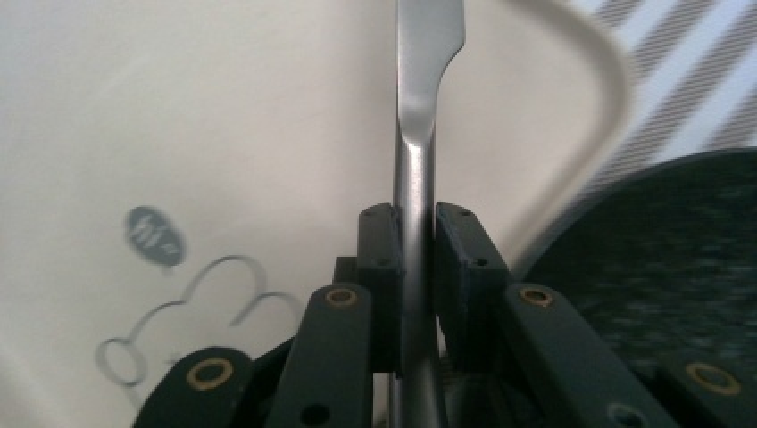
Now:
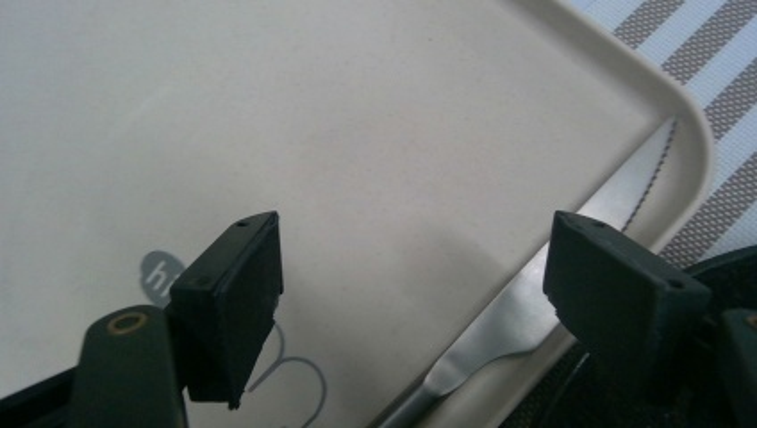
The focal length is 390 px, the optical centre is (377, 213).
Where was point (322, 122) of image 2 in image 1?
[288, 81]
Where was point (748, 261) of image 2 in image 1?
[655, 175]
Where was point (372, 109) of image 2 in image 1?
[333, 68]
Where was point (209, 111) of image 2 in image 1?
[183, 76]
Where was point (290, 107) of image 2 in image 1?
[258, 69]
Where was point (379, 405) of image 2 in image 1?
hidden
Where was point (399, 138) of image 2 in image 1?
[359, 92]
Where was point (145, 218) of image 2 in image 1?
[128, 177]
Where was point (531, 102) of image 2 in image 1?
[476, 54]
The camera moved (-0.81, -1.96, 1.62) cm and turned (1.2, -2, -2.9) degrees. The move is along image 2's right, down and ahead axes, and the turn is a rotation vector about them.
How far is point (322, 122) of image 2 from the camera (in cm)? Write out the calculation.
Same point in image 1: (288, 81)
Lens distortion: small
Without the rotation = (288, 81) rotated by (-1.2, 2, 2.9) degrees = (309, 87)
Disparity in y = 87 - 122 = -35 px
Pixels from centre = 87 - 213 = -126 px
Depth = (focal length × move down - pixels from centre × move ahead) / disparity = (390 × (-1.96) - (-126) × 1.62) / (-35) = (-764.4 - (-204.12)) / (-35) = -560.28 / (-35) = 16.0 cm
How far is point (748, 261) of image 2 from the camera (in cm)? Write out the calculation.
Same point in image 1: (655, 175)
Lens distortion: small
Without the rotation = (655, 175) rotated by (-1.2, 2, 2.9) degrees = (677, 197)
Disparity in x = 677 - 748 = -71 px
Pixels from centre = 677 - 377 = 300 px
Depth = (focal length × move right - pixels from centre × move ahead) / disparity = (390 × (-0.81) - 300 × 1.62) / (-71) = (-315.9 - 486) / (-71) = -801.9 / (-71) = 11.3 cm
